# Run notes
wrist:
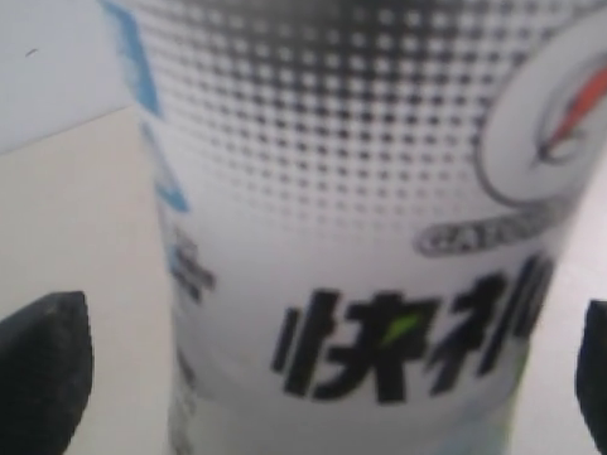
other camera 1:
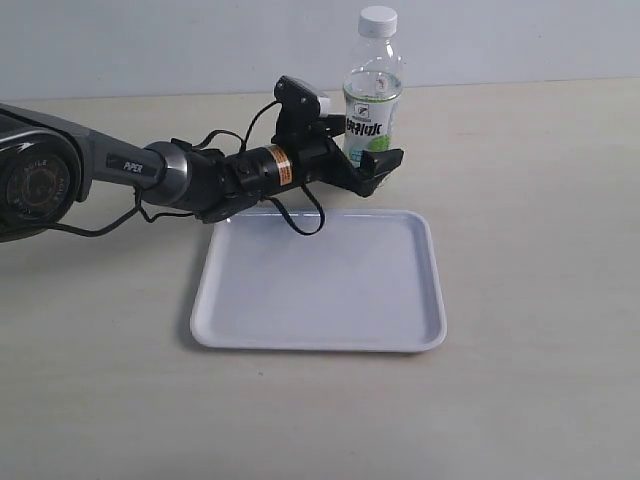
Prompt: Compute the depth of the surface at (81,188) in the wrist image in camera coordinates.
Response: Approximately 27.1 cm.

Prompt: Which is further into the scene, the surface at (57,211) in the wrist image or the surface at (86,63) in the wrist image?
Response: The surface at (86,63) in the wrist image lies farther out.

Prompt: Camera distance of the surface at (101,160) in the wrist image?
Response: Somewhere near 29.0 cm.

